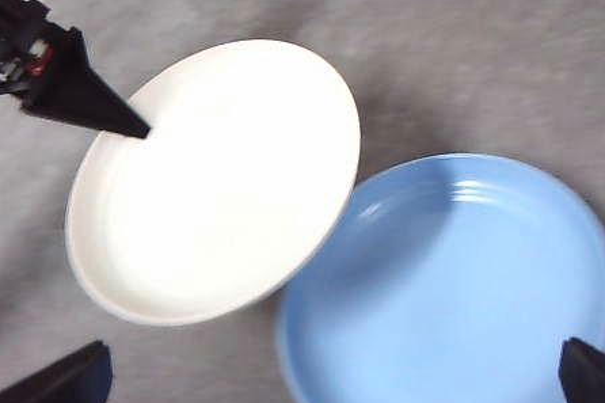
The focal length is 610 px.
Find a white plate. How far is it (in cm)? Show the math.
Location: (193, 217)
Endpoints: (96, 301), (331, 66)
Apparent size = √((331 − 96)² + (301 − 66)²) = 332 px
Physical size ≈ 19.6 cm
Depth = focal length × physical size / apparent size = 610 × 19.6 / 332 = 36.0 cm
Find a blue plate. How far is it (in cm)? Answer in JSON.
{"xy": [427, 319], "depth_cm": 37.5}
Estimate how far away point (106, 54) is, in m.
0.682
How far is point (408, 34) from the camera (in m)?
0.518
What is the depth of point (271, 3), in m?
0.616
